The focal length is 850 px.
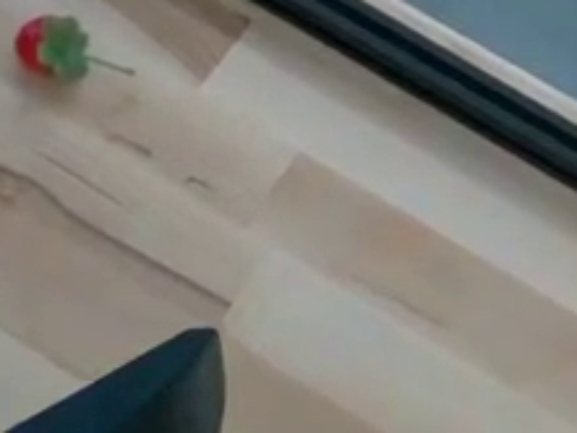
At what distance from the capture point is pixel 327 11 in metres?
0.40

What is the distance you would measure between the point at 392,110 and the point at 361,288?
87 mm

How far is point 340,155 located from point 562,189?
10.4 cm

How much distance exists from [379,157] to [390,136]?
12mm

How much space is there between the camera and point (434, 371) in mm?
353

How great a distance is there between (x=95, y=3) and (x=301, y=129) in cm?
11.4

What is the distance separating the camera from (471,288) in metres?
0.36

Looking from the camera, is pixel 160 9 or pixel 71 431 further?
pixel 160 9

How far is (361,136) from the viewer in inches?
15.35

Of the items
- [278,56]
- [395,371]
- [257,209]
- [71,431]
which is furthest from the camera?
[278,56]

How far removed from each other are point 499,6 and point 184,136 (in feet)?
3.72

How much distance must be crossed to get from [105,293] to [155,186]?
51 mm

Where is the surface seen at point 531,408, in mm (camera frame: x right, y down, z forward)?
(103, 81, 347)

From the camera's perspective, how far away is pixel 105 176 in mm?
383

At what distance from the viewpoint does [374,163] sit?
1.264 feet

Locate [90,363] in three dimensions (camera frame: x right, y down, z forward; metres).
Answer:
(-0.077, 0.059, 0.355)

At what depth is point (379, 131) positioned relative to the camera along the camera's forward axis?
390mm

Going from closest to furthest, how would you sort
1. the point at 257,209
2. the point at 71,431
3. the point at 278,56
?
the point at 71,431
the point at 257,209
the point at 278,56

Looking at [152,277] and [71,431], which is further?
[152,277]

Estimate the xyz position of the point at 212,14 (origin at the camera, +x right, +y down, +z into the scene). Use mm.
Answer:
(-34, -95, 411)

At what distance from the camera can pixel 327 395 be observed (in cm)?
35.0

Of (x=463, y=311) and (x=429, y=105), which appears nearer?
(x=463, y=311)

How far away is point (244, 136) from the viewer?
390 millimetres
